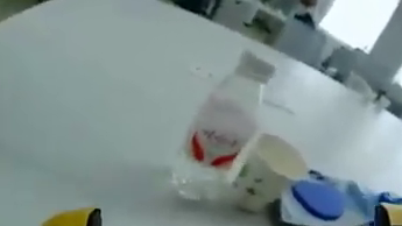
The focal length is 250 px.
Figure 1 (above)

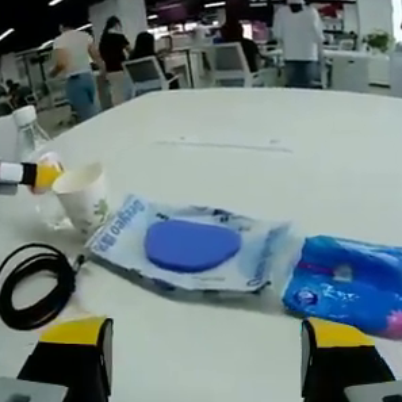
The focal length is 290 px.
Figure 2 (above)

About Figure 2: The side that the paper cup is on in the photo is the left.
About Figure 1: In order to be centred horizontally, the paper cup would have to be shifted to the left.
